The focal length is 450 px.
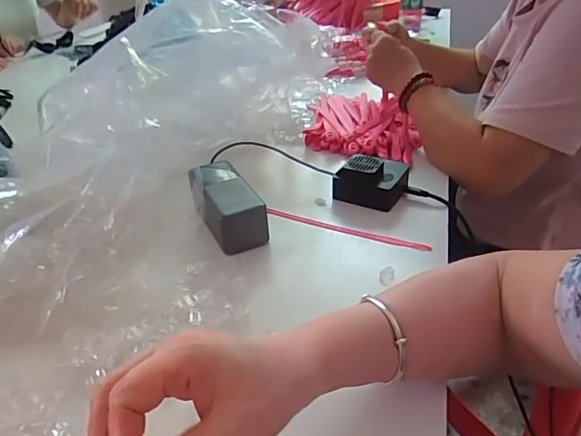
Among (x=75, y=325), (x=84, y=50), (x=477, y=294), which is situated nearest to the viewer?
(x=477, y=294)

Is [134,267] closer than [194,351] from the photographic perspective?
No

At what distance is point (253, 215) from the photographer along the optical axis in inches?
19.06

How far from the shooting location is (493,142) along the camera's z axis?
0.558 metres

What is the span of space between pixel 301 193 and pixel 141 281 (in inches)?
12.27

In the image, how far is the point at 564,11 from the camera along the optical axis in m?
0.530

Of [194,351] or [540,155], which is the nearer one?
[194,351]

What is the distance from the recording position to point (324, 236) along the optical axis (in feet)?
1.707

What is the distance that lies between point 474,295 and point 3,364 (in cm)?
37.9

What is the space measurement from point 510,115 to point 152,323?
46.1cm

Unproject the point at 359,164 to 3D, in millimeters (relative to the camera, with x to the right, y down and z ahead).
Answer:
(85, -66, 558)

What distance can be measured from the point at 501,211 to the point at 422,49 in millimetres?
368

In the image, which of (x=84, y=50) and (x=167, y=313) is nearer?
(x=167, y=313)

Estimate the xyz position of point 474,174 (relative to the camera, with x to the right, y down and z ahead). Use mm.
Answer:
(234, -56, 578)

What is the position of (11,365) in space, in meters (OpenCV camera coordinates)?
(-0.228, 0.121, 0.372)

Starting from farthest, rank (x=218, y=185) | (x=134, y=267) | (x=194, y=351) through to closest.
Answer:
(x=218, y=185) > (x=134, y=267) > (x=194, y=351)

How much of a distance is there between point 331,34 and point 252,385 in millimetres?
975

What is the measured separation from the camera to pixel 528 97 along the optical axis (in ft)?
1.739

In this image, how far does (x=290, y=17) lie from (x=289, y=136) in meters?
0.652

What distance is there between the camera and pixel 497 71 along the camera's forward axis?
750mm

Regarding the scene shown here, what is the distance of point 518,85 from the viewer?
0.557 metres

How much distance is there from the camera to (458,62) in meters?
0.921

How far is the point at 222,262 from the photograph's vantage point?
0.480 meters
